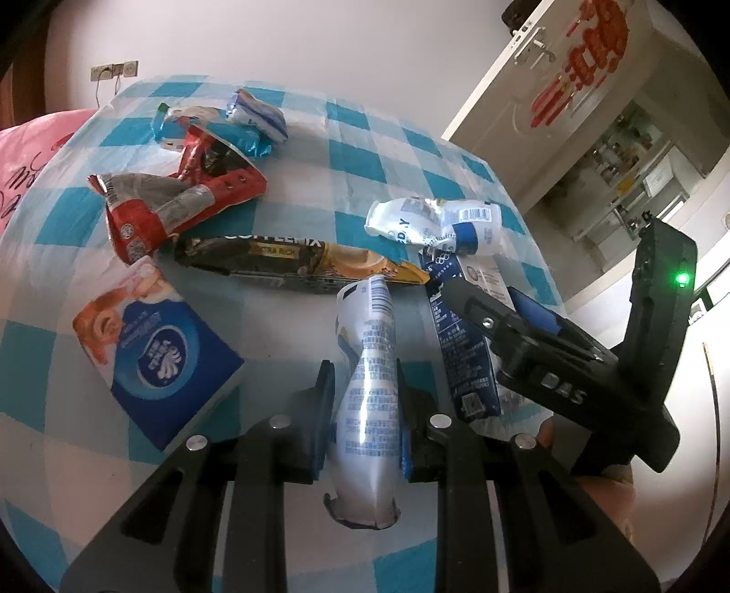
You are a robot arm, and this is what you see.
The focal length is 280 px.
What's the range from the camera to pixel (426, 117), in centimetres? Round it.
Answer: Roughly 119 cm.
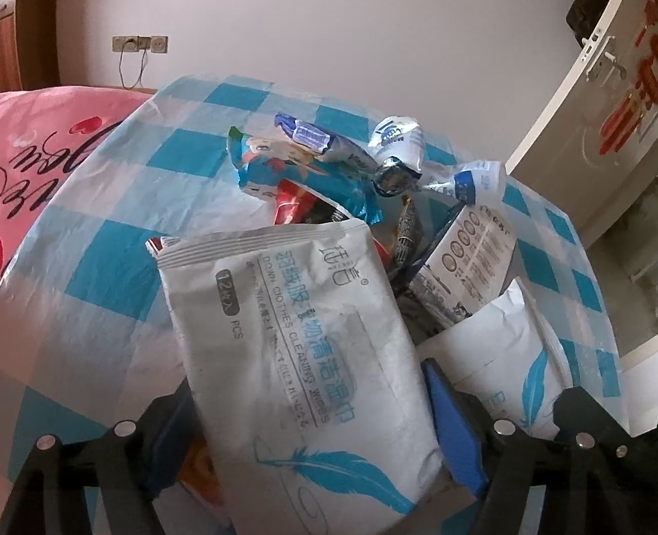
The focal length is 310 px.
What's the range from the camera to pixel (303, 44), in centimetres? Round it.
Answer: Roughly 102 cm.
